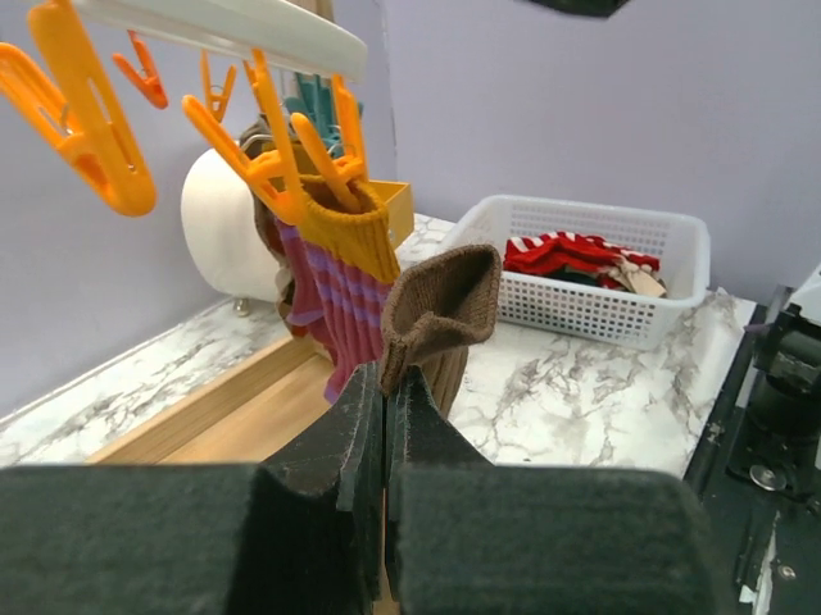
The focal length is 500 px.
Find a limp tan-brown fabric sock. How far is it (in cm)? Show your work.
Position in the image: (449, 304)
Opposite edges: (386, 300), (486, 338)
Size in pixels = sqrt((486 - 386)**2 + (338 - 300)**2) = 107 px
Actual size ~ 3.0 cm
Distance = focal length * actual size / size in pixels = 500 * 3.0 / 107 = 14.0 cm
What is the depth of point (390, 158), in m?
1.089
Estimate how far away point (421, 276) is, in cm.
14.0
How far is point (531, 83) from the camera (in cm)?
83.7
